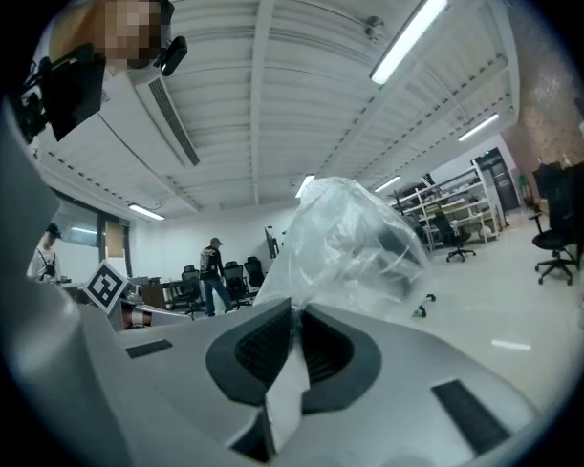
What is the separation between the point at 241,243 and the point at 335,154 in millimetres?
3417

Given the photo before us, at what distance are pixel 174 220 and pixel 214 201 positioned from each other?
1.538 meters

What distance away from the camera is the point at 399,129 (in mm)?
2085

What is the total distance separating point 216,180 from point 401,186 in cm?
570.3

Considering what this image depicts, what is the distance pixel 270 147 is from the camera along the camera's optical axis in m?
2.330

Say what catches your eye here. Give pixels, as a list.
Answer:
- bag (350, 244)

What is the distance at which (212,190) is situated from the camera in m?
3.316

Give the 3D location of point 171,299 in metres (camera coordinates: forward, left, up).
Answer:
(3.197, 3.383, -1.863)

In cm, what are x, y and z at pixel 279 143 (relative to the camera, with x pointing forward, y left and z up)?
(228.4, 22.5, 157.6)

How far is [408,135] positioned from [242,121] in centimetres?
328.0

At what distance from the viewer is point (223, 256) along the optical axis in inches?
156.60

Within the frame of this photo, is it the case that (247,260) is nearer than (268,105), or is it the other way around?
(268,105)

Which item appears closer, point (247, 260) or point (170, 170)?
point (170, 170)

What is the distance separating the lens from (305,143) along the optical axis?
2.391 m

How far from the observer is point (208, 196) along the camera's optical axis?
3544 mm

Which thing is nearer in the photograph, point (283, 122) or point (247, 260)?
point (283, 122)

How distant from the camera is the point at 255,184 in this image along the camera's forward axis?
324.0 centimetres

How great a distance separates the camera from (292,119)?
5.915 ft
